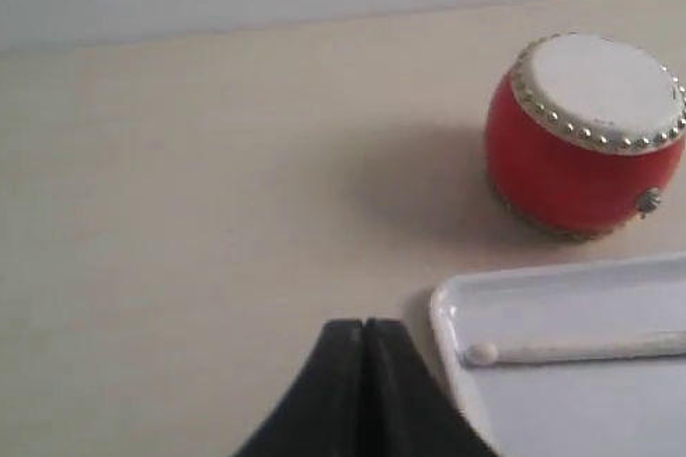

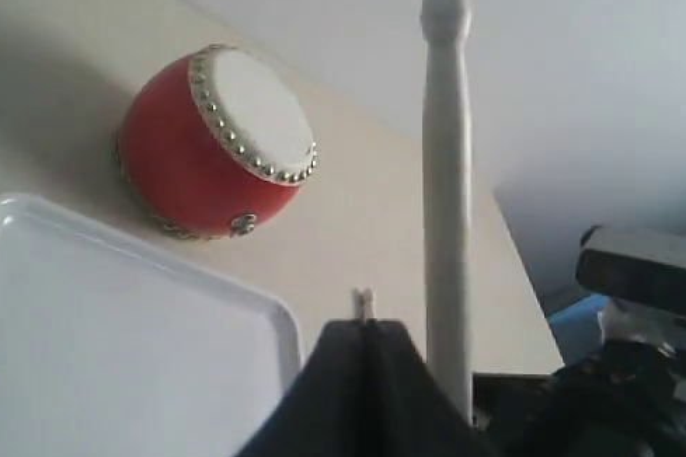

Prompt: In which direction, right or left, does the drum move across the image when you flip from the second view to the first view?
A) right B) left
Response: A)

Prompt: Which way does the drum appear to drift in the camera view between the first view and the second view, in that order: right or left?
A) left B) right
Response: A)

